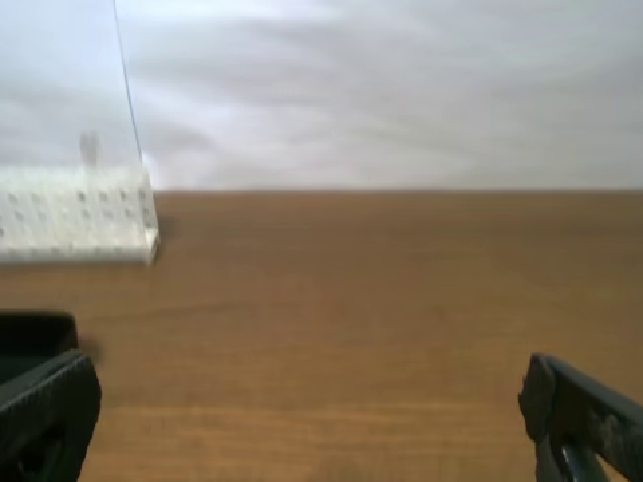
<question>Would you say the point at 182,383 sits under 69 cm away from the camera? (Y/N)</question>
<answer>Y.</answer>
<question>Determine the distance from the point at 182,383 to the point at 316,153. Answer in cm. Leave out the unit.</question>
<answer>37.9</answer>
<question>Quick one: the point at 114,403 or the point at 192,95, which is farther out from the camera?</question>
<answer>point at 192,95</answer>
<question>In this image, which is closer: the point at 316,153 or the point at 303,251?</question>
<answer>point at 303,251</answer>
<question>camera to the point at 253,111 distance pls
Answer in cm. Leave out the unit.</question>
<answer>57.7</answer>
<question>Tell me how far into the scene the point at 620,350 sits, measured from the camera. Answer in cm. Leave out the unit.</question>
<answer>37.2</answer>
